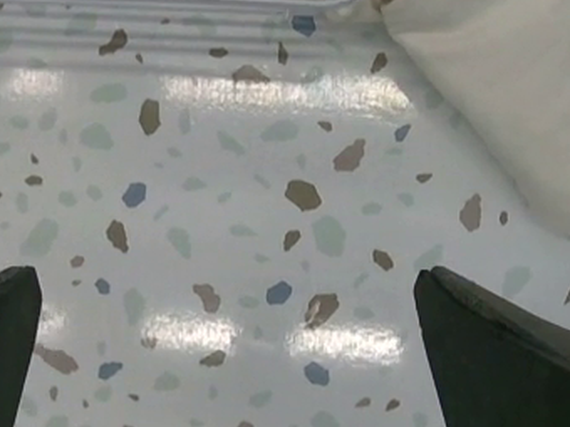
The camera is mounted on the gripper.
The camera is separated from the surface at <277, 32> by 372 mm.
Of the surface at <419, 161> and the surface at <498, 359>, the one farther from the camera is the surface at <419, 161>.
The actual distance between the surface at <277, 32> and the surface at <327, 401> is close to 213 mm.
